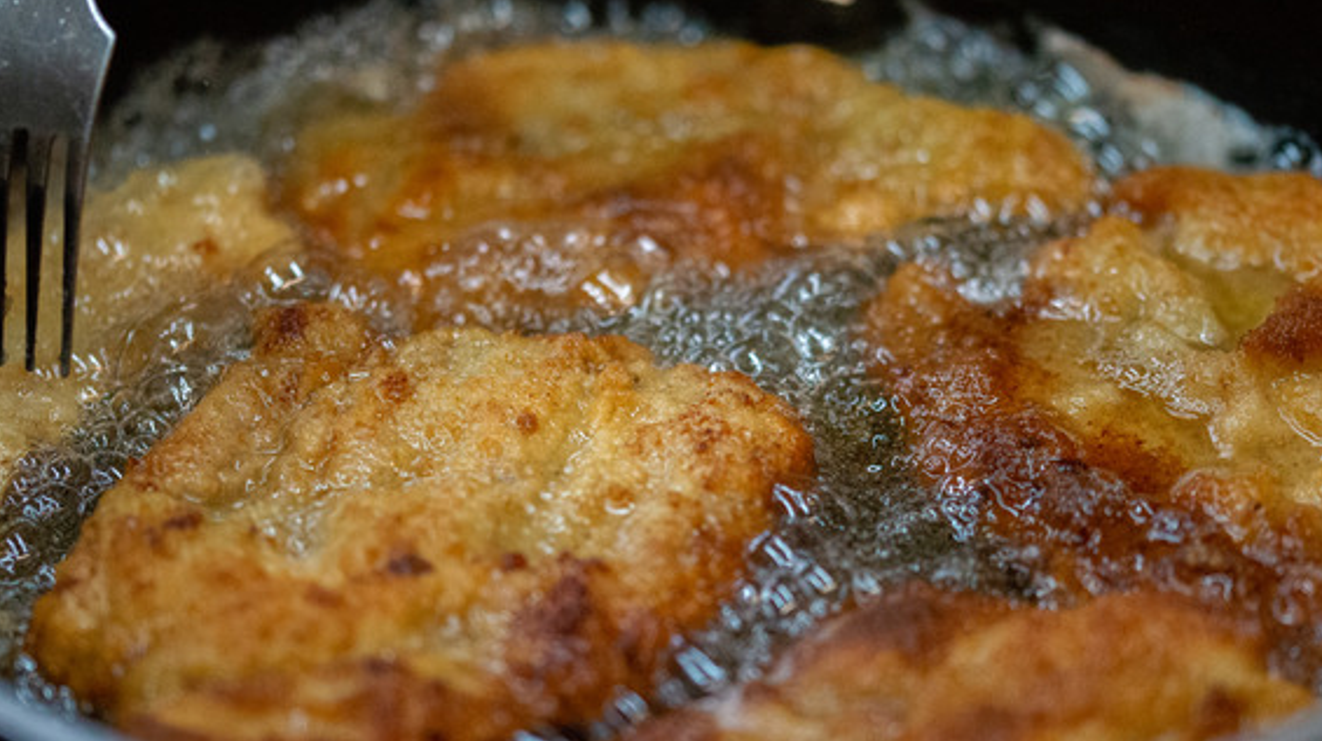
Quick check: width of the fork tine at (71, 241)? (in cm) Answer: 0.3 cm
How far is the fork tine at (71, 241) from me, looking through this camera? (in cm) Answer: 43.7 cm
